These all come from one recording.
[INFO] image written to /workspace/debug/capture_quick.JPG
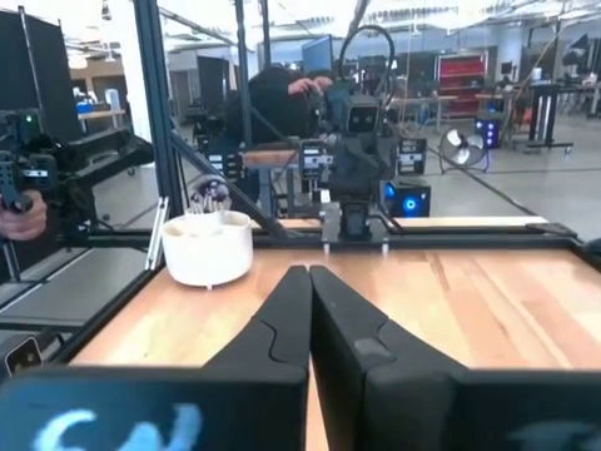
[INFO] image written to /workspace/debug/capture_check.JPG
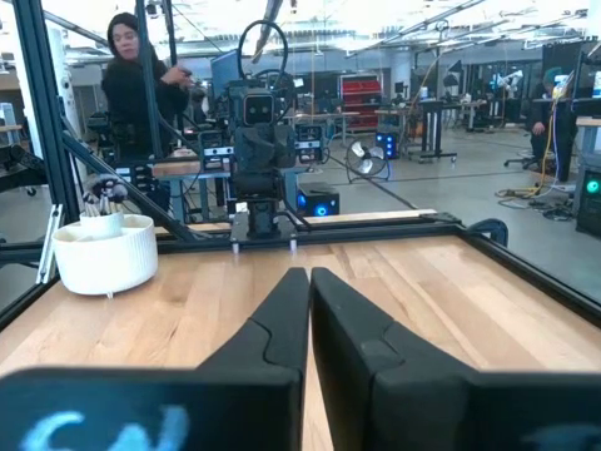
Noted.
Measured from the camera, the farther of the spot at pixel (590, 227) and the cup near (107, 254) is the spot at pixel (590, 227).
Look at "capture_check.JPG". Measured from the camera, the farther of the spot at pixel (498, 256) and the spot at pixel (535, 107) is the spot at pixel (535, 107).
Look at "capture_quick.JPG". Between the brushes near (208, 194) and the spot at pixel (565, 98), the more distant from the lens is the spot at pixel (565, 98).
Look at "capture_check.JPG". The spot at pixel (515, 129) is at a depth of 4423 millimeters.
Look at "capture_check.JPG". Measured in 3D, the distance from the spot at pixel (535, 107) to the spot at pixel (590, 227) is 1336 millimeters.
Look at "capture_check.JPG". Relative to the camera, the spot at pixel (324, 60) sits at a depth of 3957 millimeters.
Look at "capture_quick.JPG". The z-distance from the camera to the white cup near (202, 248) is 605 millimeters.
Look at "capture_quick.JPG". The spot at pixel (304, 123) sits 2061 millimeters from the camera.
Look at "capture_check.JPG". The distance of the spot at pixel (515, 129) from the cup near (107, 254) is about 4735 millimeters.
